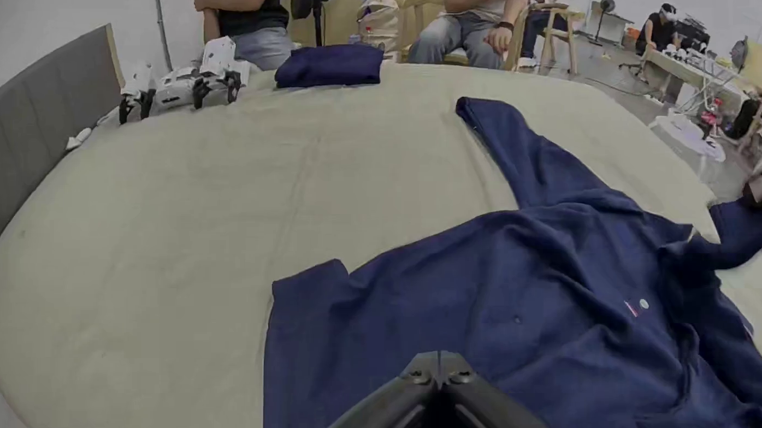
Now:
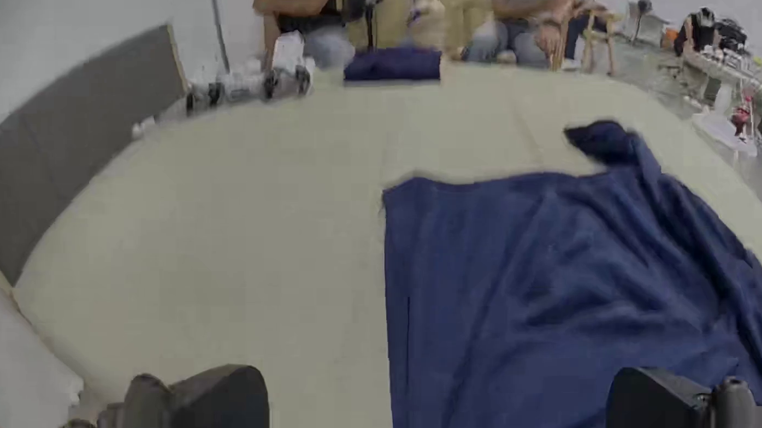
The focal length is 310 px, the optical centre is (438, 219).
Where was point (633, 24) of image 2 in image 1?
[595, 22]
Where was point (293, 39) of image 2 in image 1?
[223, 43]
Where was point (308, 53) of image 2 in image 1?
[241, 56]
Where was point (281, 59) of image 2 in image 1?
[211, 64]
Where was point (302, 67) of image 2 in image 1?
[232, 72]
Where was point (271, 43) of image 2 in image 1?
[205, 45]
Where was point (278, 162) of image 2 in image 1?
[189, 187]
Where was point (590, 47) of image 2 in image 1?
[550, 45]
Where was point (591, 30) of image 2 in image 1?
[552, 28]
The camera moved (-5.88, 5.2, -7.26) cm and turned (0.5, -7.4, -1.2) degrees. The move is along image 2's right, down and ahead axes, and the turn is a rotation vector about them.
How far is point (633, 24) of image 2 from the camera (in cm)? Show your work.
Same point in image 1: (595, 22)
Lens distortion: too large to triangulate
Estimated depth ≈ 516.2 cm
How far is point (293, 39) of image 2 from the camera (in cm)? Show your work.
Same point in image 1: (223, 43)
Lens distortion: too large to triangulate
Estimated depth ≈ 83.0 cm
